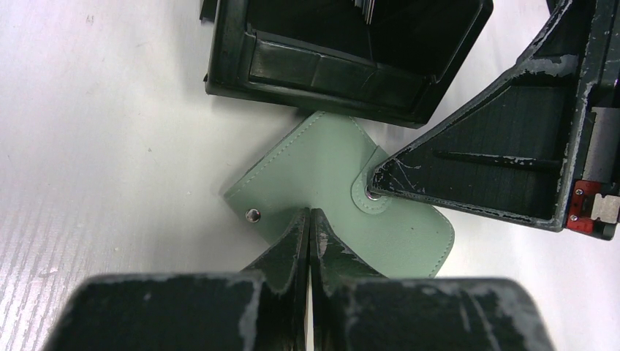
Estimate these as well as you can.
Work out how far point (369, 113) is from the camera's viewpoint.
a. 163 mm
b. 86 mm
a.
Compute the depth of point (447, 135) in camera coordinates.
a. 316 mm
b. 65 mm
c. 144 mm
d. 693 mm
c.
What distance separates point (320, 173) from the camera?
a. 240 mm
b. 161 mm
b.
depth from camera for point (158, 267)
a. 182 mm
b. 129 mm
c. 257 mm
b.
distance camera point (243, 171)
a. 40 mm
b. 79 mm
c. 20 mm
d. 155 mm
d.
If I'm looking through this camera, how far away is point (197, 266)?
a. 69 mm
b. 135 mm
b.
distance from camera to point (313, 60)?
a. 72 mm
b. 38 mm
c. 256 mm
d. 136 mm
d.
